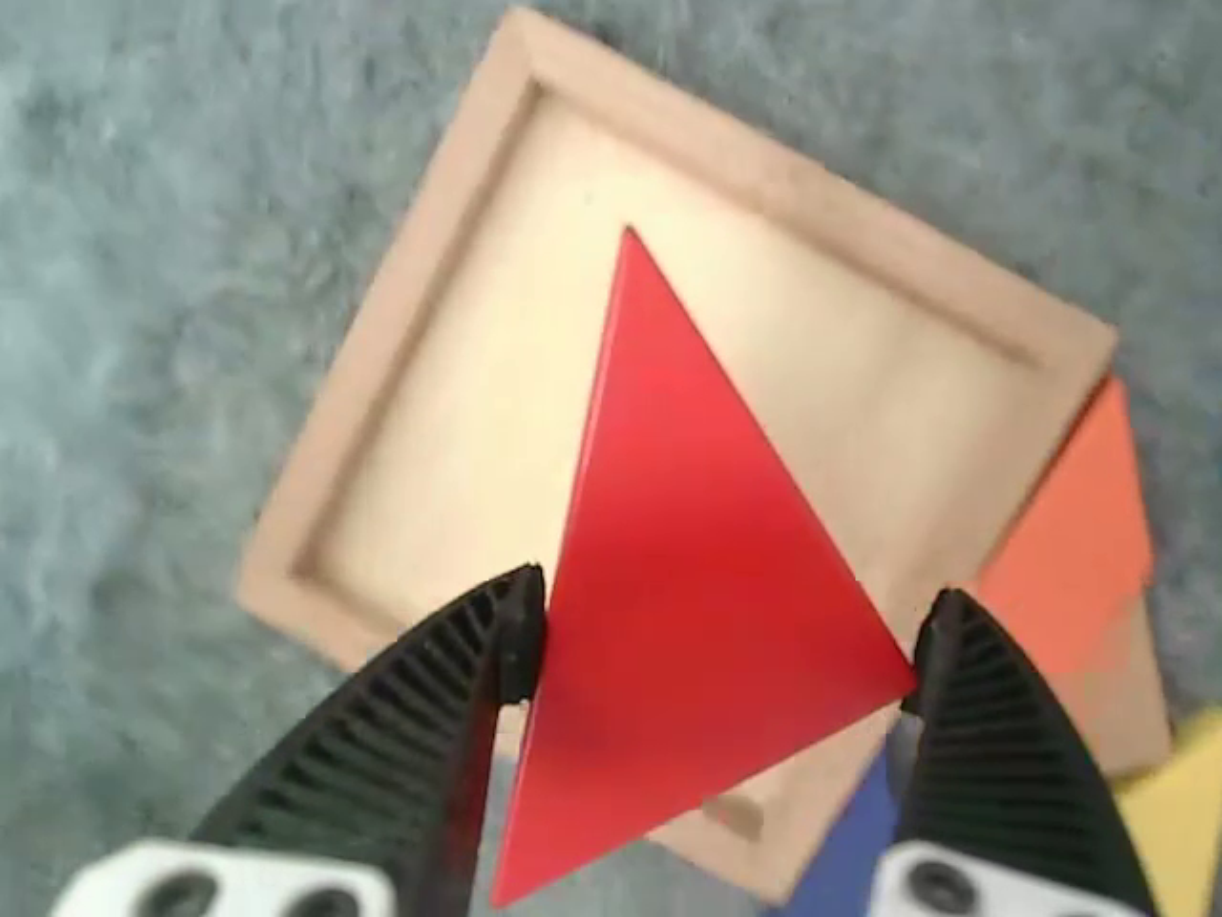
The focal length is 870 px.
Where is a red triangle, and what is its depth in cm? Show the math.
Pixel: (669, 497)
Endpoints: (558, 565), (885, 626)
Size in pixels = √((885 − 558)² + (626 − 565)²) = 333 px
Physical size ≈ 4.3 cm
Distance = focal length × physical size ÷ size in pixels = 870 × 4.3 ÷ 333 = 11.2 cm
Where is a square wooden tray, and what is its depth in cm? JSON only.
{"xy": [398, 316], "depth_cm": 16.4}
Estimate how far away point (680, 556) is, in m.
0.111
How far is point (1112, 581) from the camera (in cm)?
15.6
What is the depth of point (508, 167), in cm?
16.4
